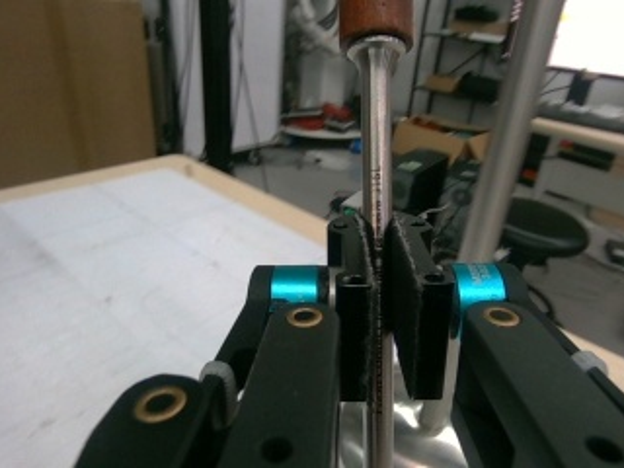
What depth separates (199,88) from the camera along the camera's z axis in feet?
5.42

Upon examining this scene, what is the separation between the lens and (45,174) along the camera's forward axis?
1.70m

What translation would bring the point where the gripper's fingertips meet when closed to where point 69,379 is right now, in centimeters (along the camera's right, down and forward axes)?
(-20.7, 11.0, 23.4)

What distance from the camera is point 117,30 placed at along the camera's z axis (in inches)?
68.06

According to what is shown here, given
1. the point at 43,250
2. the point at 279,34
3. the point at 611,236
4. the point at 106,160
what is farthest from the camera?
the point at 279,34

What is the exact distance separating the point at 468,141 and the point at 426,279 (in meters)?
2.47

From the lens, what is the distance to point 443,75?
301.6cm

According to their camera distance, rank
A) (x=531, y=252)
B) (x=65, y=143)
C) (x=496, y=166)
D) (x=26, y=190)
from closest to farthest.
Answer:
(x=496, y=166) → (x=26, y=190) → (x=531, y=252) → (x=65, y=143)

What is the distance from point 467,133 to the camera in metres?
2.69

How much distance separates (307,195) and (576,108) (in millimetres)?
1293

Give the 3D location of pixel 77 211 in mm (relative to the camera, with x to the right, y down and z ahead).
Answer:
(-325, -31, 601)

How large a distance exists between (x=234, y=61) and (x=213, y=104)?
219 mm

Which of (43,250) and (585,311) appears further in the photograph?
(585,311)

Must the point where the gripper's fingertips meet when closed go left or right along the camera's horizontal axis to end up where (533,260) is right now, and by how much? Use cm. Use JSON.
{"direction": "right", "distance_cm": 59.9}

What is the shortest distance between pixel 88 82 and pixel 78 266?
150.6 cm

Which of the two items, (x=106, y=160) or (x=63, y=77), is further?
(x=106, y=160)

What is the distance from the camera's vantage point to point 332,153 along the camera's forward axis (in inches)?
115.98

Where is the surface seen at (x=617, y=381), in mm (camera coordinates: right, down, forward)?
(283, 137, 377)

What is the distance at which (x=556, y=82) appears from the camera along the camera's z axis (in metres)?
2.17

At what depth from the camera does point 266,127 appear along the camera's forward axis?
2.74 m

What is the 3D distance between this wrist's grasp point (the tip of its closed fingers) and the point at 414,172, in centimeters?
163.9

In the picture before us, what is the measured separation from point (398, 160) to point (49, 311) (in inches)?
62.03

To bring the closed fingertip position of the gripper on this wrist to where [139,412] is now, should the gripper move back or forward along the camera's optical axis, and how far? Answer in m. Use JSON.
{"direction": "back", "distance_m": 0.061}

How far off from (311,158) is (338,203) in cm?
85.5

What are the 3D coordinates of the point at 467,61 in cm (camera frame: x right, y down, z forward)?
(110.7, -123.1, 296.0)

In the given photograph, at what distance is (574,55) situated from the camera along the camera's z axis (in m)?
1.50

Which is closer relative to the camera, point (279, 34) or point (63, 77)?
point (63, 77)
